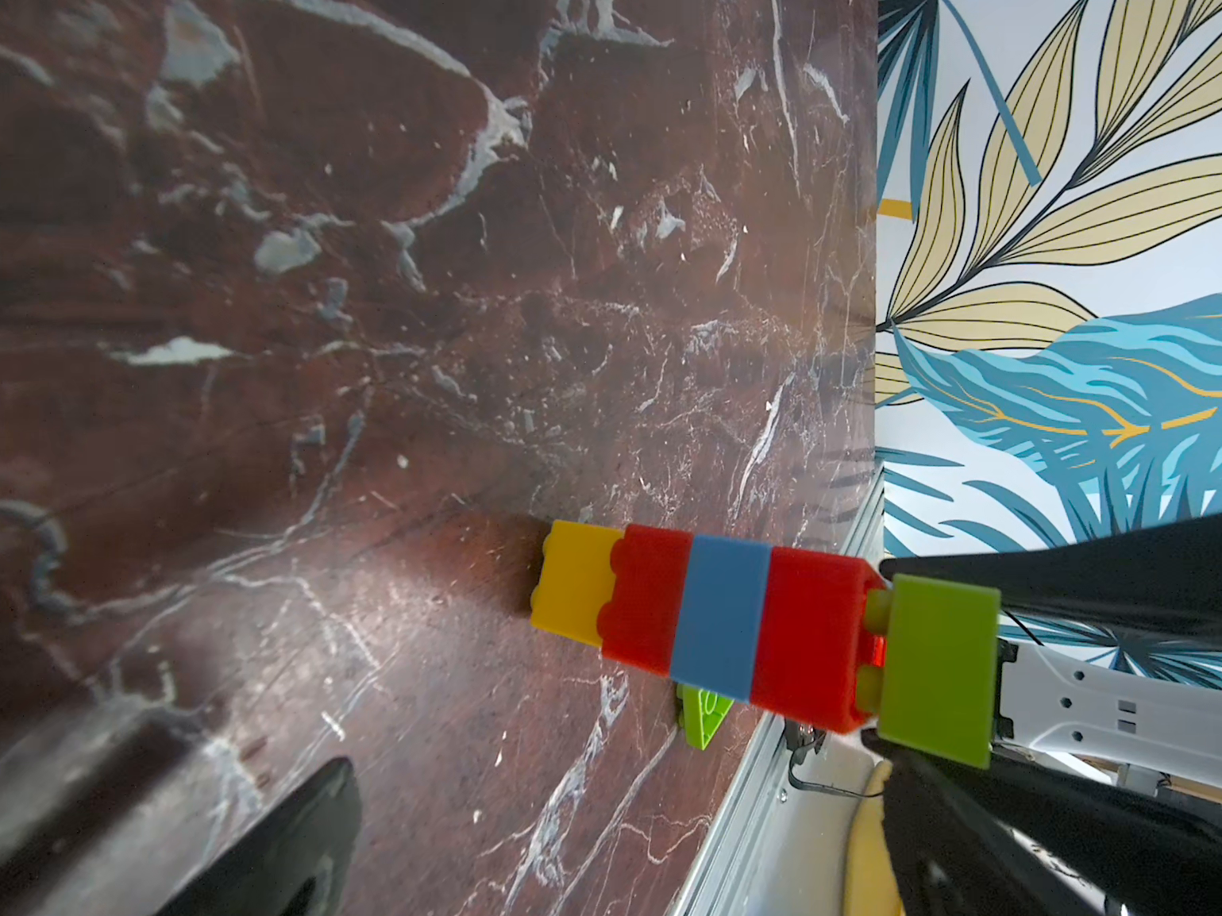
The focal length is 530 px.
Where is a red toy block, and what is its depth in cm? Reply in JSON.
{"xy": [636, 620], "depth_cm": 13.1}
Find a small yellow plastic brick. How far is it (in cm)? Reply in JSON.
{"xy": [572, 593], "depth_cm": 15.3}
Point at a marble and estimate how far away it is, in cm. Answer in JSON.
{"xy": [329, 289], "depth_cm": 11.5}
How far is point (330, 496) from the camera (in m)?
0.12
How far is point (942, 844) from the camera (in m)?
0.08
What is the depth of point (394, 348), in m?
0.13
